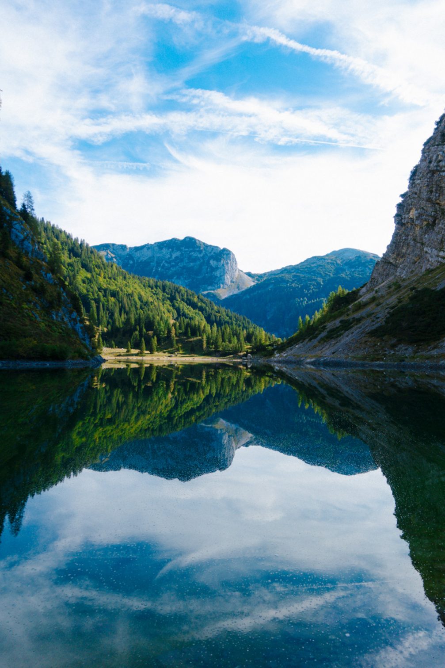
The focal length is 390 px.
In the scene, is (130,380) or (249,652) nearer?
(249,652)

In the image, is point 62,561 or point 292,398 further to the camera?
point 292,398

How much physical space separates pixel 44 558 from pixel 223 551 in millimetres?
4648

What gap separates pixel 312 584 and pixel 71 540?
6757 mm

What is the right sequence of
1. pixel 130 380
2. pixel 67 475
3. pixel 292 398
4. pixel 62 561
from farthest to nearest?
1. pixel 130 380
2. pixel 292 398
3. pixel 67 475
4. pixel 62 561

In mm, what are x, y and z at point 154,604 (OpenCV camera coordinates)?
(-1418, 5661, 8094)

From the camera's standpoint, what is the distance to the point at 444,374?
203 feet

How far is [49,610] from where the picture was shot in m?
7.87

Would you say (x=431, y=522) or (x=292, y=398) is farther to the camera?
(x=292, y=398)

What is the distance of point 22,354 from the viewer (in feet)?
261

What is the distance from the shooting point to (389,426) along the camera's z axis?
25500 millimetres

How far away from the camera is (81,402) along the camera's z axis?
114 feet

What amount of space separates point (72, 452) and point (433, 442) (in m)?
19.0

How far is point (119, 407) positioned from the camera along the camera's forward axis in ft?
111

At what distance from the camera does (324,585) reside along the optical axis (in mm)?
8883

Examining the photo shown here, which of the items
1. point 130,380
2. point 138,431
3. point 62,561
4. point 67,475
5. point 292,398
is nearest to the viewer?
point 62,561

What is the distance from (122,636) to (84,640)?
2.22ft

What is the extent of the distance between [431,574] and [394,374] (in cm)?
6257

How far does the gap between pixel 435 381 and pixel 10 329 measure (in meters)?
77.8

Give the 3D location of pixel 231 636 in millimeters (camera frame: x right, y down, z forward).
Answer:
(173, 5650, 7215)

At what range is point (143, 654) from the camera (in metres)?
6.68

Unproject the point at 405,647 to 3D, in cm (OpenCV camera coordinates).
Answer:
(335, 575, 708)

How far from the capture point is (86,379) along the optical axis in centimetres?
5850
